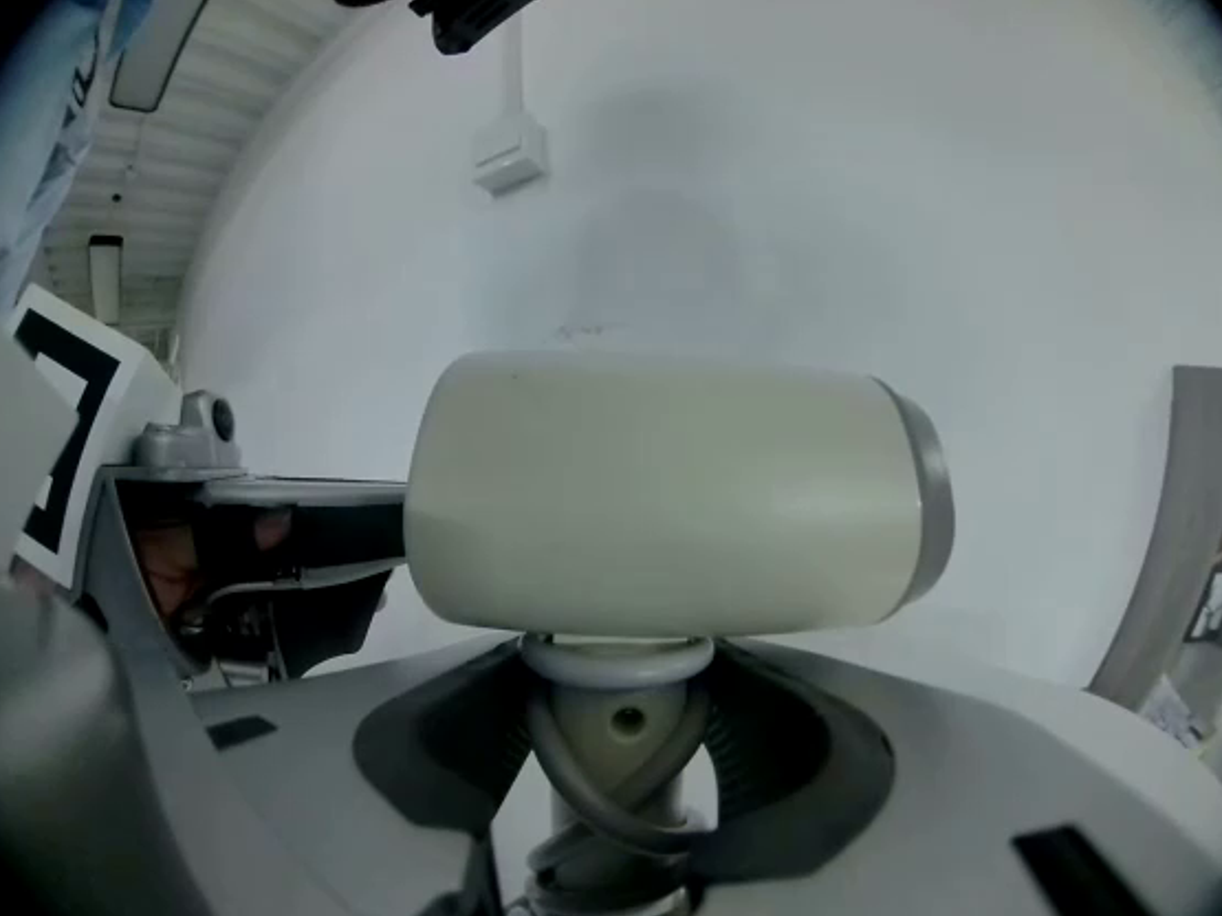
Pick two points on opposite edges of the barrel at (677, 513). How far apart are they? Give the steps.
True size ≈ 6.0 cm
Opposite edges: (674, 635), (683, 360)
Size in pixels = √((683 − 674)² + (635 − 360)²) = 275 px
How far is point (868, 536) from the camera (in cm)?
6.1
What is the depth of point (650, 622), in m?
0.065
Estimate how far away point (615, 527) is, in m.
0.059
